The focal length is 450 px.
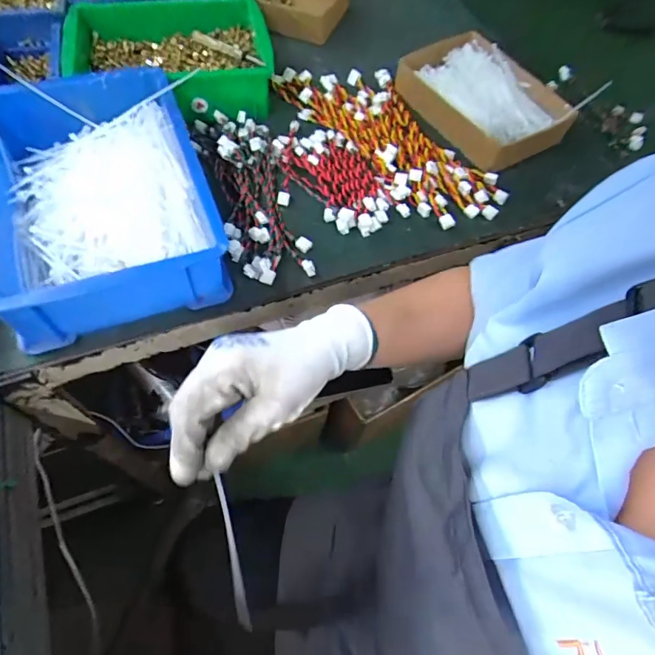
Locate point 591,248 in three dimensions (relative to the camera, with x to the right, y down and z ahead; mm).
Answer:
(150, -45, 258)

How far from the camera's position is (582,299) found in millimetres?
262

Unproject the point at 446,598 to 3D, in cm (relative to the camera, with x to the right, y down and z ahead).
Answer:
(6.2, 14.2, 23.7)

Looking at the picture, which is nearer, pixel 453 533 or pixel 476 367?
pixel 453 533

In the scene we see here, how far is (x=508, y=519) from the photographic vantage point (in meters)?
0.23

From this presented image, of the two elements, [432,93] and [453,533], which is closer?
[453,533]

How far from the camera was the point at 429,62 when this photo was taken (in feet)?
2.11

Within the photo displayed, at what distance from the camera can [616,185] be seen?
27.3 cm

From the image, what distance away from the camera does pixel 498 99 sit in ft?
2.00

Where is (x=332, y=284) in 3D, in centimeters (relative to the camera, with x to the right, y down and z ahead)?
(0.5, -4.6, 48.3)

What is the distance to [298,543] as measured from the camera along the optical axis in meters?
0.53

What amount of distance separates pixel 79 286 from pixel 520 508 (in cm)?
35.6

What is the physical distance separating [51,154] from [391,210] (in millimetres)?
386

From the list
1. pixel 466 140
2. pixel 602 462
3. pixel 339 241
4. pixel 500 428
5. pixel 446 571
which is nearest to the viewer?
pixel 602 462

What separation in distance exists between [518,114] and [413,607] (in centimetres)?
60.2

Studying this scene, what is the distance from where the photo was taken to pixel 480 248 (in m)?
0.53

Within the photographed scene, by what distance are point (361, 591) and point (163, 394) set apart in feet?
1.51

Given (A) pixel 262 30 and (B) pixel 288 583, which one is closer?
(B) pixel 288 583

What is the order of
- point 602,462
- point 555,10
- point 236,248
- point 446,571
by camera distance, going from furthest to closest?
point 555,10, point 236,248, point 446,571, point 602,462

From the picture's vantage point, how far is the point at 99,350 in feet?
1.40

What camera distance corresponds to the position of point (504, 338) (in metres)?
0.31

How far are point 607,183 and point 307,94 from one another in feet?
1.51

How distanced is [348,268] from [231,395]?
9.55 inches
